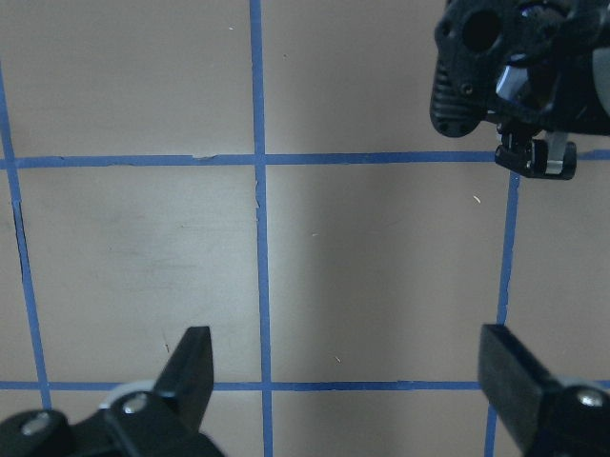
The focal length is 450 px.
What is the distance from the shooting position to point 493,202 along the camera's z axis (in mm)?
423

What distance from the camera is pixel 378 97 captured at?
1.325 ft

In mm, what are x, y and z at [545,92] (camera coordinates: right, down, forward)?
(108, -62, 206)

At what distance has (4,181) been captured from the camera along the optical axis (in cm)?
42.6

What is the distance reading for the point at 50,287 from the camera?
1.472 ft

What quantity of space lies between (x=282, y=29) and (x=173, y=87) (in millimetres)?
111

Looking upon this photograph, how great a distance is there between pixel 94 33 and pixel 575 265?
499 mm

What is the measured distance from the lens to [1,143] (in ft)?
1.371

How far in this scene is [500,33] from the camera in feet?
0.637

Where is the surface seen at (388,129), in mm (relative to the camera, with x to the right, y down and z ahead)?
(69, -89, 410)

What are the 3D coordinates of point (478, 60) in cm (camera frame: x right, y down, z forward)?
(7.5, -7.5, 20.0)

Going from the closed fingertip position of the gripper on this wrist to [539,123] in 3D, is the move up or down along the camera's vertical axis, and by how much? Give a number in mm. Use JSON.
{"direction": "up", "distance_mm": 89}

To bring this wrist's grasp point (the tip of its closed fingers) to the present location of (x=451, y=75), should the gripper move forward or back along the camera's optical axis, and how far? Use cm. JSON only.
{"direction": "forward", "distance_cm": 4.7}

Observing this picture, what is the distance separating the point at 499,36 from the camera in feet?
0.639

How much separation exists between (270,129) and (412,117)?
13.1 cm

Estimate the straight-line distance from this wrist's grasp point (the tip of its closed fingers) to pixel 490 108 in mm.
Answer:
135

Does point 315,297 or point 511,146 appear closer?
point 511,146

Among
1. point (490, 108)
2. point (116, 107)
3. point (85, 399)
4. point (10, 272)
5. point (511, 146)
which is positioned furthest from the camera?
point (85, 399)

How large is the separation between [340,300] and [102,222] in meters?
0.246

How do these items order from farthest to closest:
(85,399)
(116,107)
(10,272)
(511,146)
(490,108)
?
(85,399)
(10,272)
(116,107)
(511,146)
(490,108)

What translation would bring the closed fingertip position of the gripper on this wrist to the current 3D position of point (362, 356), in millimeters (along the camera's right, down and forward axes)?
(40, 95, 301)

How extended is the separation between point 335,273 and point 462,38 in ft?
0.919

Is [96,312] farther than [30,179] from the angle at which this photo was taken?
Yes

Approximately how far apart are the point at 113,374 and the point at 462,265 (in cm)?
37.7

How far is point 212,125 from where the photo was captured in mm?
411

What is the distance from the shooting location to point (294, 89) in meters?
0.403

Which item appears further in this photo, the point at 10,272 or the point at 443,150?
the point at 10,272
